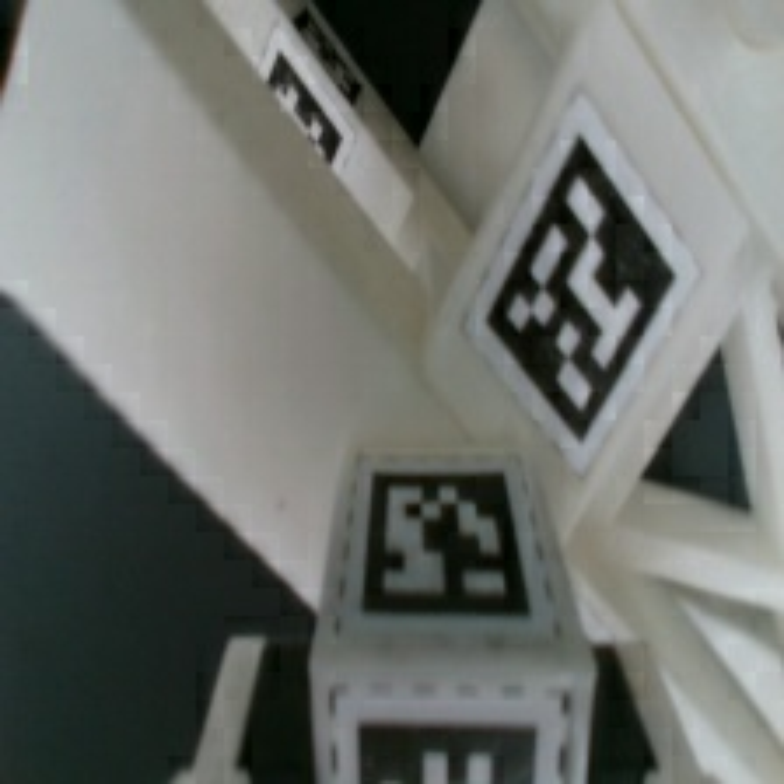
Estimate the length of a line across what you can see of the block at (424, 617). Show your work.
Actual span ≈ 2.9 cm
Edges: (320, 617), (575, 617)
Apparent span = 575 − 320 = 255 px
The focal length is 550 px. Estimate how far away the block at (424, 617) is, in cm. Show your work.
Depth = focal length × actual span / apparent span = 550 × 2.9 / 255 = 6.3 cm
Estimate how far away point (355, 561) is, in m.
0.069
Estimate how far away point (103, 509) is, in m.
0.202
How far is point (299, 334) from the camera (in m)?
0.086
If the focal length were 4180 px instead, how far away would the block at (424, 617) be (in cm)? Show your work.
Depth = focal length × actual span / apparent span = 4180 × 2.9 / 255 = 47.5 cm
